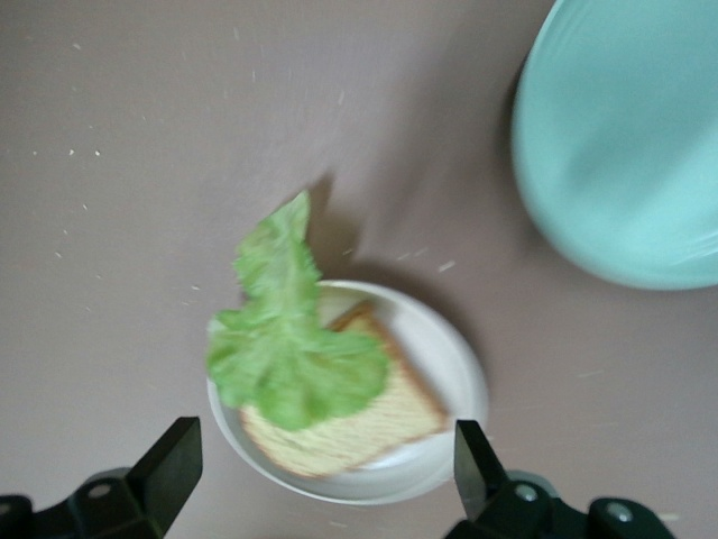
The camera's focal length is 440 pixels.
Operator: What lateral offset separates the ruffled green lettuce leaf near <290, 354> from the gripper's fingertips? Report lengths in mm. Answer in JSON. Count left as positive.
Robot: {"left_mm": 29}
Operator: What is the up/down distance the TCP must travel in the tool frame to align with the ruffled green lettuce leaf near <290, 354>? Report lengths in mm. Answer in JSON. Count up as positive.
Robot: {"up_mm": 3}
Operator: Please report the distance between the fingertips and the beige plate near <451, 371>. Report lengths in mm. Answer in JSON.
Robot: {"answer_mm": 161}
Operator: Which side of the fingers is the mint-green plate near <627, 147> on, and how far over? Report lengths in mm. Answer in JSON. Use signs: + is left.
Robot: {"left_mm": -167}
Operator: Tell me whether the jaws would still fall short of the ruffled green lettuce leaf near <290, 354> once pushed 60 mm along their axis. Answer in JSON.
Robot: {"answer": true}
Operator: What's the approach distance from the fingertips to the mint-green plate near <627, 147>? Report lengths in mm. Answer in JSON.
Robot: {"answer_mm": 100}
